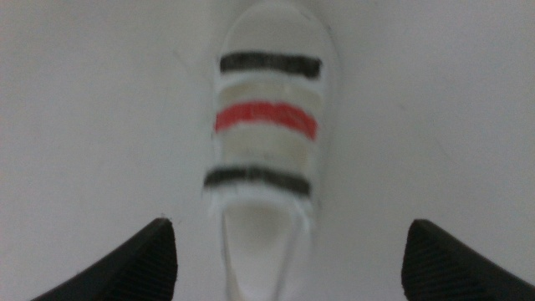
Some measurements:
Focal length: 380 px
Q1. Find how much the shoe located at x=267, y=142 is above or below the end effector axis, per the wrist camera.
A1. Up: 0.019 m

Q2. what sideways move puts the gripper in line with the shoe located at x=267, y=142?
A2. Left: 0.006 m

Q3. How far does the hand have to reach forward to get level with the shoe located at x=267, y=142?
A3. 0.055 m

